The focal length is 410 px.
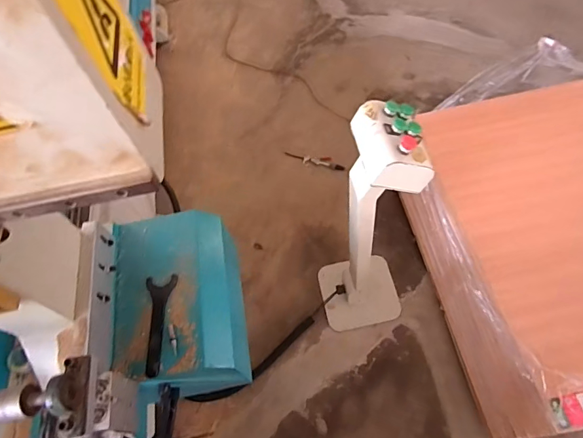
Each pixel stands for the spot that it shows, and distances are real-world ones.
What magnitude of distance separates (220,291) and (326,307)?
0.79m

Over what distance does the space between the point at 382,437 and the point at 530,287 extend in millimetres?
832

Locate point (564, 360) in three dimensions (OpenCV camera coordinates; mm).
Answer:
(994, 512, 1371)

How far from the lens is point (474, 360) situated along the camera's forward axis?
4.551ft

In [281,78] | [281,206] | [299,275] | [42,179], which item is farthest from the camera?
[281,78]

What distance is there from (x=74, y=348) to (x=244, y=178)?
4.727 feet

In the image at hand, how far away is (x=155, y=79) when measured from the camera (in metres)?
0.57

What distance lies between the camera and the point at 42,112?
1.328 feet

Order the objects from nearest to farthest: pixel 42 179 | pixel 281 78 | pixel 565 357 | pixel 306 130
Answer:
1. pixel 42 179
2. pixel 565 357
3. pixel 306 130
4. pixel 281 78

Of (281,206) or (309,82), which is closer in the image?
(281,206)

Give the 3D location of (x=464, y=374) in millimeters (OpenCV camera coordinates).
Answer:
(662, 597, 1466)

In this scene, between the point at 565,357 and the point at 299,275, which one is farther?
the point at 299,275

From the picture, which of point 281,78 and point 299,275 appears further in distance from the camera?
point 281,78

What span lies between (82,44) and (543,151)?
6.248ft

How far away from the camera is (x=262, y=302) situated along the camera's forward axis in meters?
1.72

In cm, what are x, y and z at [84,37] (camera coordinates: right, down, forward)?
(-18.4, -16.1, 39.6)

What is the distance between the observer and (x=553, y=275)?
61.54 inches

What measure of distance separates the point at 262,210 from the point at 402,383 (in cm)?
102.0

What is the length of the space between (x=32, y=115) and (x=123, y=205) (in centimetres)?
109.1

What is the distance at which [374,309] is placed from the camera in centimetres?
159.2

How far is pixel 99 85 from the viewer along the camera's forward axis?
0.40 meters

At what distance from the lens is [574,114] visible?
182.6 centimetres

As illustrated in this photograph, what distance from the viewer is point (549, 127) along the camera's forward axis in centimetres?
180.7
